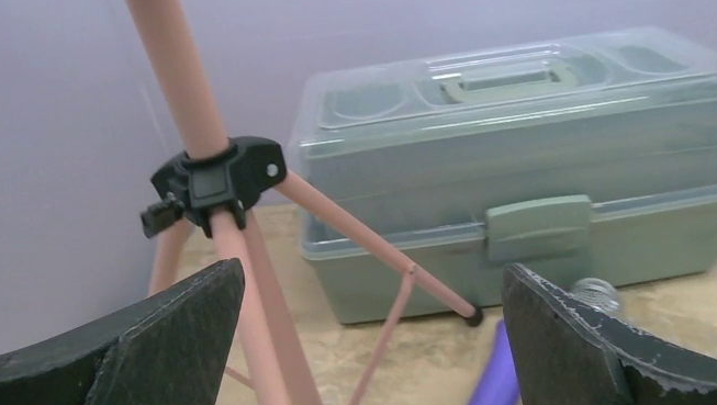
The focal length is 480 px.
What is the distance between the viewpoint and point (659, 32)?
19.15 inches

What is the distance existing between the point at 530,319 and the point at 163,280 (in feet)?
0.69

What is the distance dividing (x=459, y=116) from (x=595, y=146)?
11.8 centimetres

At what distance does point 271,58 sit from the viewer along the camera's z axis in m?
0.61

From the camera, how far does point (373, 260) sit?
43.2 cm

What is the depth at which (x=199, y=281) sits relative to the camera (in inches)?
4.79

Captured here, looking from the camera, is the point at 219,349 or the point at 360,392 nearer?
the point at 219,349

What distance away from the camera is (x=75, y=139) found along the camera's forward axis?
542mm

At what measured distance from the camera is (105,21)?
1.964ft

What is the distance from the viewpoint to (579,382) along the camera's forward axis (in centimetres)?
8.5

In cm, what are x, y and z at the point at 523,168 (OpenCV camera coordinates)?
(14.1, -2.9, 39.5)

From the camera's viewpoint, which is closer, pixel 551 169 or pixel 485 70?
pixel 551 169

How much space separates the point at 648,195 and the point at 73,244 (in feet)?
1.89

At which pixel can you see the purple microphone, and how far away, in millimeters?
[490,400], 363 millimeters

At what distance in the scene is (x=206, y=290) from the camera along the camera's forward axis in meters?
0.12

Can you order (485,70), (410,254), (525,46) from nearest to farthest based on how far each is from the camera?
(410,254) → (485,70) → (525,46)

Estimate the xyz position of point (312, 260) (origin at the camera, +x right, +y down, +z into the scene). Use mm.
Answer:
(-41, 52, 434)

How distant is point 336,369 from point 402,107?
0.837 ft
